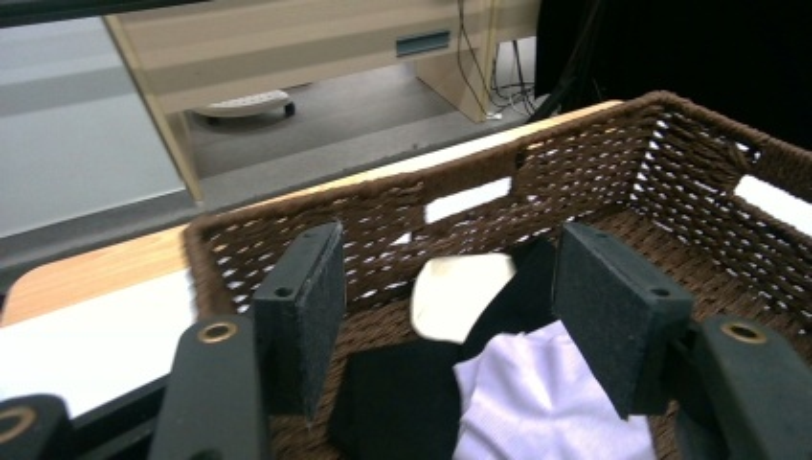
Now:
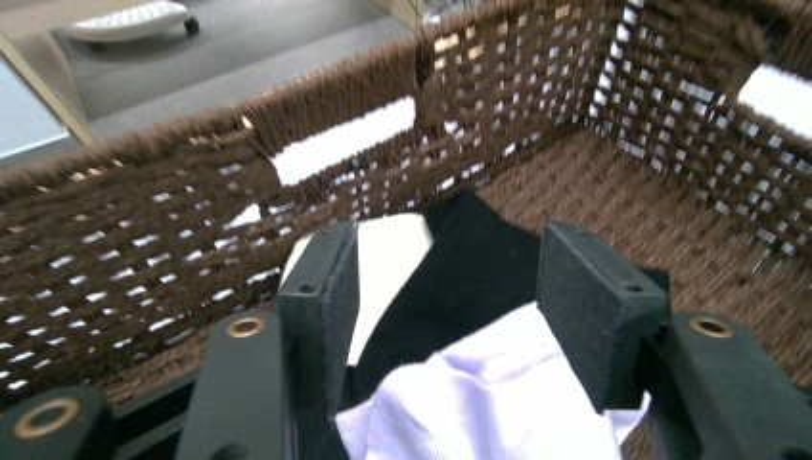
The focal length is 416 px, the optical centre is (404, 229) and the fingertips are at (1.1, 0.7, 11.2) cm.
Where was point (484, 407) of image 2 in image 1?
[554, 361]
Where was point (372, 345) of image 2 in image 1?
[475, 330]
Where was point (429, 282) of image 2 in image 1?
[515, 293]
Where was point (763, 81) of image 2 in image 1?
[748, 184]
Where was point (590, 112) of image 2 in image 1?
[631, 197]
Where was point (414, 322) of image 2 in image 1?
[504, 317]
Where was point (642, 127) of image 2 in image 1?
[669, 211]
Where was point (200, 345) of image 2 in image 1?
[354, 324]
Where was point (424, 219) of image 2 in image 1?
[510, 256]
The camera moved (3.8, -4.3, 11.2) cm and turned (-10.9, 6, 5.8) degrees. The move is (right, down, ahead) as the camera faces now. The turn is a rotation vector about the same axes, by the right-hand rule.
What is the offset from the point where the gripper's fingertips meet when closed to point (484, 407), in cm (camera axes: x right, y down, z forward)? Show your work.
Same point in image 1: (554, 361)
Lens distortion: small
Corrected for the turn = (554, 361) rotated by (10.9, -6, -5.8) degrees = (510, 263)
Parallax in y = 263 - 407 = -144 px
Pixels from centre = 263 - 229 = 34 px
Depth = (focal length × move down - pixels from centre × move ahead) / parallax = (416 × (-4.3) - 34 × 11.2) / (-144) = (-1788.8 - 380.8) / (-144) = -2169.6 / (-144) = 15.1 cm
Right of the camera = (x - centre x) × depth / focal length = (484 - 404) × 15.1 / 416 = 2.9 cm
Down from the camera = (y - centre y) × depth / focal length = (407 - 229) × 15.1 / 416 = 6.5 cm
Offset = (right, down, depth) - fingertips = (2.9, 6.5, 15.1) - (1.1, 0.7, 11.2) = (1.8, 5.8, 3.9) cm
Between the fingers? no
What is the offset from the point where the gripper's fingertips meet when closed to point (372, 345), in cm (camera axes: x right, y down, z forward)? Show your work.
Same point in image 1: (475, 330)
Lens distortion: small
Corrected for the turn = (475, 330) rotated by (10.9, -6, -5.8) degrees = (435, 243)
Parallax in y = 243 - 345 = -102 px
Pixels from centre = 243 - 229 = 14 px
Depth = (focal length × move down - pixels from centre × move ahead) / parallax = (416 × (-4.3) - 14 × 11.2) / (-102) = (-1788.8 - 156.8) / (-102) = -1945.6 / (-102) = 19.1 cm
Right of the camera = (x - centre x) × depth / focal length = (372 - 404) × 19.1 / 416 = -1.5 cm
Down from the camera = (y - centre y) × depth / focal length = (345 - 229) × 19.1 / 416 = 5.3 cm
Offset = (right, down, depth) - fingertips = (-1.5, 5.3, 19.1) - (1.1, 0.7, 11.2) = (-2.6, 4.6, 7.9) cm
Between the fingers? no
